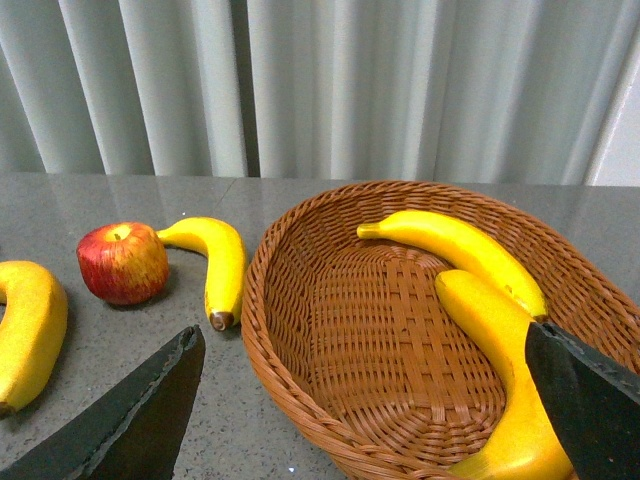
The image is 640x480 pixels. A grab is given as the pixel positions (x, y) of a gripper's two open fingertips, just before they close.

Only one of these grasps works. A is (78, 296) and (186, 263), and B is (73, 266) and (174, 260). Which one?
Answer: B

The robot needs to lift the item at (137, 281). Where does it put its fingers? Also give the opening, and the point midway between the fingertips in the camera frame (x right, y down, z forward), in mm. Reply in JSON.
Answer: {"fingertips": [[75, 270], [171, 260]], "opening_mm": 81, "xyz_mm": [-176, 18, 354]}

